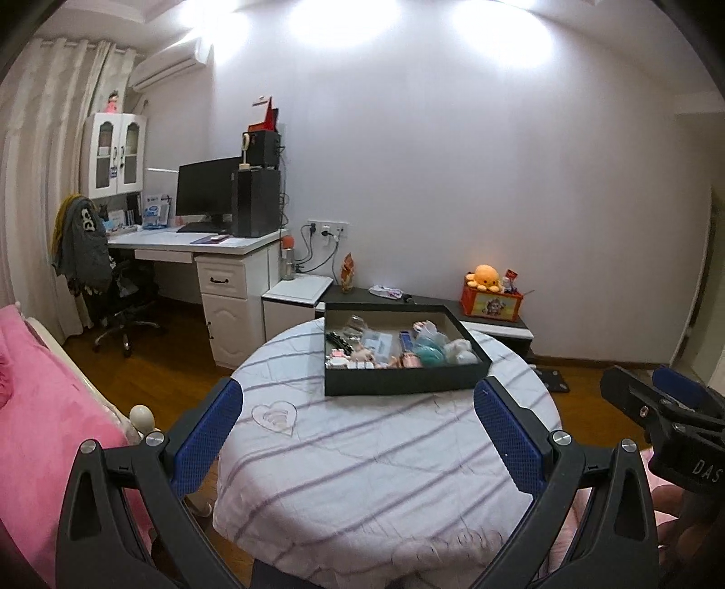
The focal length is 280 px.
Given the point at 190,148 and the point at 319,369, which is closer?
the point at 319,369

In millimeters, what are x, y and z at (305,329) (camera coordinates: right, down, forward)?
(-105, 66, 576)

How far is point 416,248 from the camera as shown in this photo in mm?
1552

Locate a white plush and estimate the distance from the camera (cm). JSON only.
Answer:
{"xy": [459, 347], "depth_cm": 46.4}

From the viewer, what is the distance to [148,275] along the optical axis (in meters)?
1.53

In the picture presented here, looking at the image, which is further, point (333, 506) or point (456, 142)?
point (456, 142)

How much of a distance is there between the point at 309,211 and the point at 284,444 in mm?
1460

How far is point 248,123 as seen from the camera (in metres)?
1.21

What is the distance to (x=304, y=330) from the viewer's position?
0.57 metres

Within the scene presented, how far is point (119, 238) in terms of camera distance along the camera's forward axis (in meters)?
1.37

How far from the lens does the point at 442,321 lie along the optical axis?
612 millimetres

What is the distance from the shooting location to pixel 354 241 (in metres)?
1.60

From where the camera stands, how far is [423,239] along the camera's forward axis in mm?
1527

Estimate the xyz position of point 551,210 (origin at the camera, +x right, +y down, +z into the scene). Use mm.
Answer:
(1174, -527, 1312)

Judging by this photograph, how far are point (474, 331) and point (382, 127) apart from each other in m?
1.25

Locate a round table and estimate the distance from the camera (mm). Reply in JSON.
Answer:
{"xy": [363, 476], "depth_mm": 270}

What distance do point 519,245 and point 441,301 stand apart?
593mm

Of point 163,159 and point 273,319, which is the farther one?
point 163,159

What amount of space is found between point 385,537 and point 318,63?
1.96 meters
